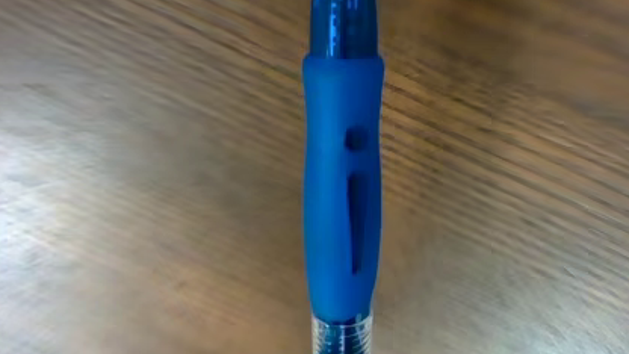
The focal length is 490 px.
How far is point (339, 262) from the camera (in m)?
0.080
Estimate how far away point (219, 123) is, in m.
0.095
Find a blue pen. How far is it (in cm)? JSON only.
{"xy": [343, 64], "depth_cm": 7.4}
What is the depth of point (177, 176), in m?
0.101
